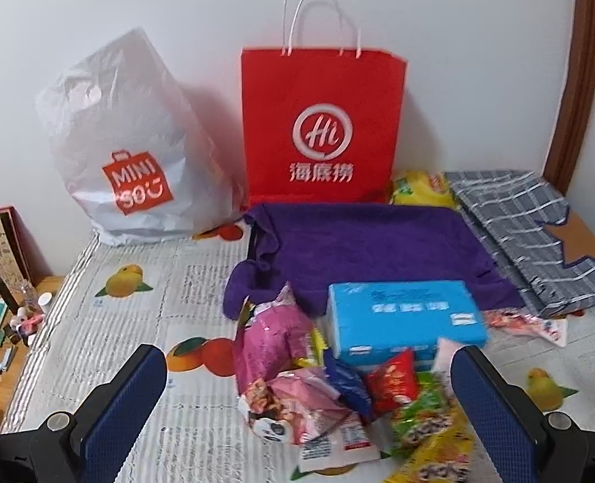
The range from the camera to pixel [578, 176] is 58 centimeters.
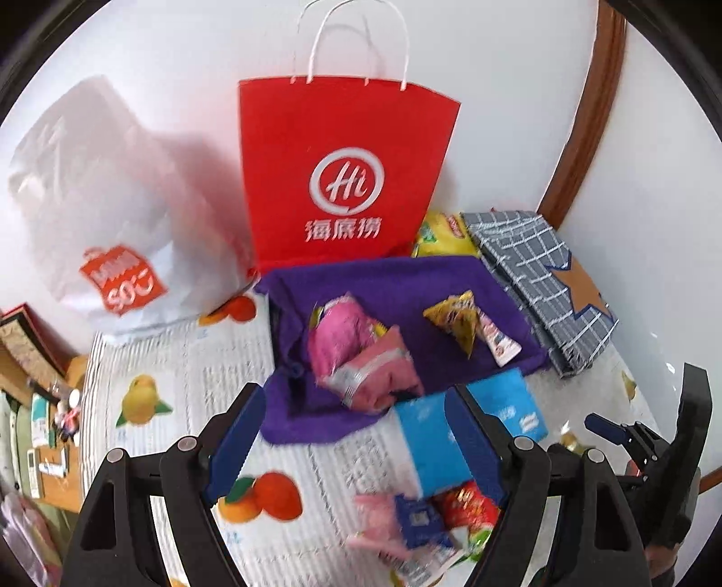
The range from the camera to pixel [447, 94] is 31 centimeters.
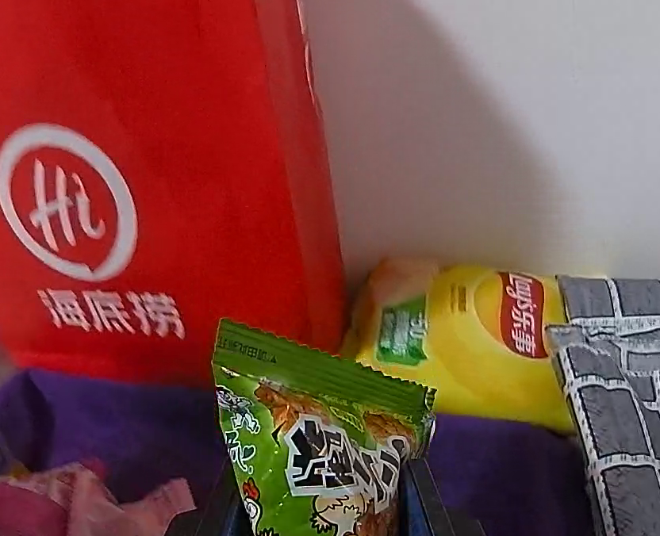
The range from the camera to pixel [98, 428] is 27 centimeters.
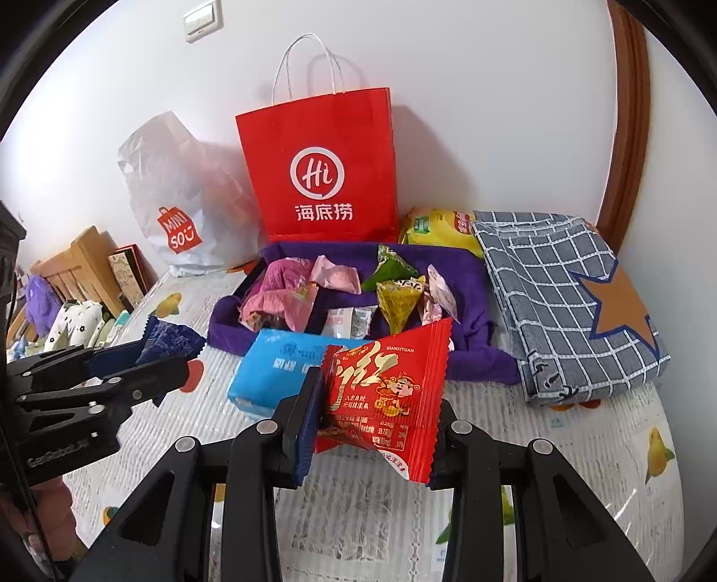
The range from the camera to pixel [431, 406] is 8 centimeters.
